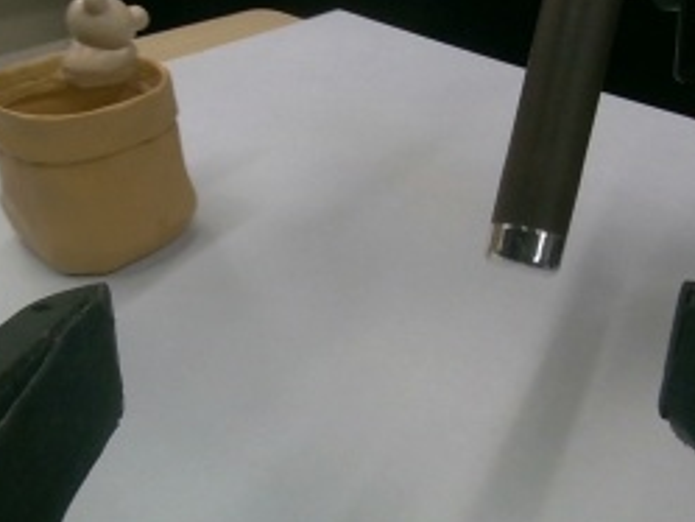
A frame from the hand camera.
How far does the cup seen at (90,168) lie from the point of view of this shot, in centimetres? 23 cm
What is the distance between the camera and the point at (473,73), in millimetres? 526 mm
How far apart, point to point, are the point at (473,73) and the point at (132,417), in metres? 0.43 m
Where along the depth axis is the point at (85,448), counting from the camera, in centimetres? 8 cm
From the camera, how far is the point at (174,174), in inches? 10 in
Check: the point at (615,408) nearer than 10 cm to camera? No
